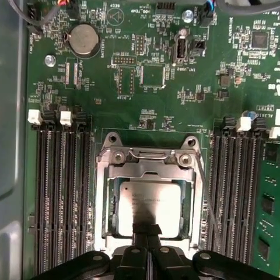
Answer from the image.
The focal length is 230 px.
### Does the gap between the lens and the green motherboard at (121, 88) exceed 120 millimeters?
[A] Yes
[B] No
A

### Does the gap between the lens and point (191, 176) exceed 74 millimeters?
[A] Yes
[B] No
A

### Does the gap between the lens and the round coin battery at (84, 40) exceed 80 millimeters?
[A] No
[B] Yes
B

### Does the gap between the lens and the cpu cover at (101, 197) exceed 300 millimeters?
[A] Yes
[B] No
B

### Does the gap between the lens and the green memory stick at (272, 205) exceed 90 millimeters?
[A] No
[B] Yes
B

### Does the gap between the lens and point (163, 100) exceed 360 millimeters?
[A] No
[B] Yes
A

